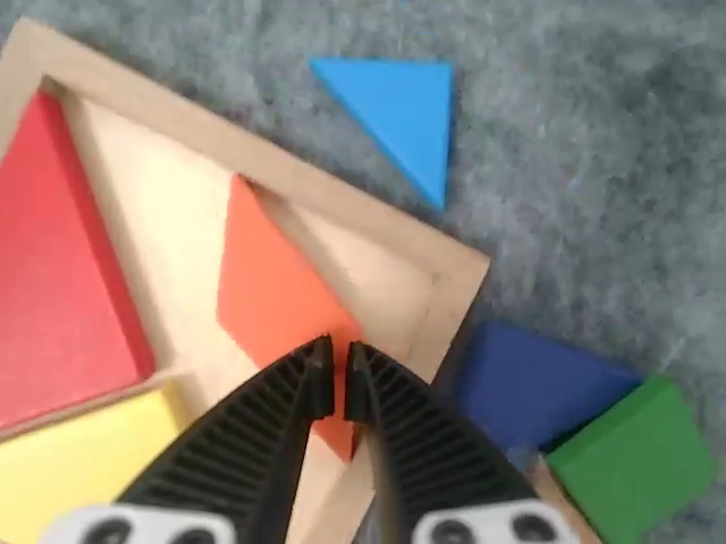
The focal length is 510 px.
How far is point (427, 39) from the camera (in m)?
0.130
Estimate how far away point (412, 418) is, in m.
0.098
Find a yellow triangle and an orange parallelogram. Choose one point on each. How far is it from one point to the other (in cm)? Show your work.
Yellow triangle: pixel (79, 453), depth ≈ 12.4 cm
Orange parallelogram: pixel (278, 299), depth ≈ 12.8 cm
Offset in the image plane ≈ 6.0 cm
Depth offset = 12.8 − 12.4 = 0.4 cm
Straight-line distance = √(offset in the image plane² + depth offset²) = √(6.0² + 0.4²) = 6.0 cm
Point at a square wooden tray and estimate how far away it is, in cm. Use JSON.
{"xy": [454, 272], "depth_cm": 12.6}
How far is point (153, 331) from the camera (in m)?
0.128
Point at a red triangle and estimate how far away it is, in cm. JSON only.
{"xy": [57, 272], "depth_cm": 12.3}
